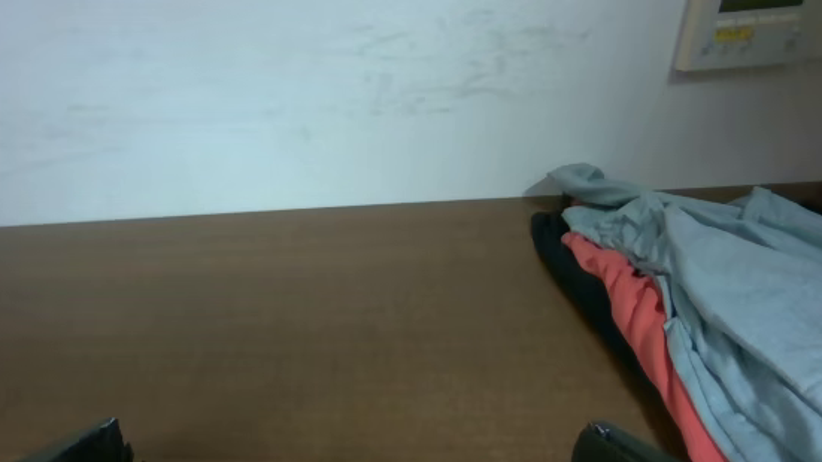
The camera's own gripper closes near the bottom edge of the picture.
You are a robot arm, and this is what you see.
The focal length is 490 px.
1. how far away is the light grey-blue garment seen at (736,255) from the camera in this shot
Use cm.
34.7 cm
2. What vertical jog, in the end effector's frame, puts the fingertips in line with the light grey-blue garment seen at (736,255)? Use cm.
down 6.5 cm
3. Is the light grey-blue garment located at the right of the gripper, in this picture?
yes
